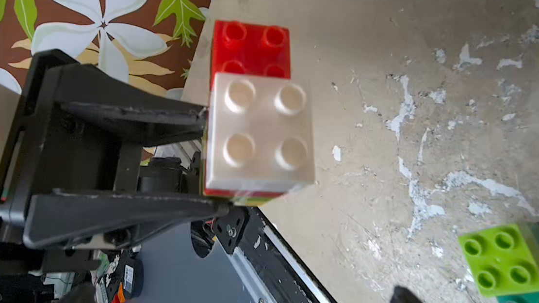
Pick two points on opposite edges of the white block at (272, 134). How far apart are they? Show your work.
Actual size ~ 3.2 cm
Opposite edges: (208, 132), (312, 136)
Apparent size = sqrt((312 - 208)**2 + (136 - 132)**2) = 104 px
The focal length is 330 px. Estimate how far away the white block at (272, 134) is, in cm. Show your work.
Distance = focal length * actual size / apparent size = 330 * 3.2 / 104 = 10.2 cm
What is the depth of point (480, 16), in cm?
27.6
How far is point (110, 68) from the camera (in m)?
0.71
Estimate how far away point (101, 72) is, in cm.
15.7
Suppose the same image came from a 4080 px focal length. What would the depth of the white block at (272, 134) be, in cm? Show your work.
Distance = focal length * actual size / apparent size = 4080 * 3.2 / 104 = 125.5 cm
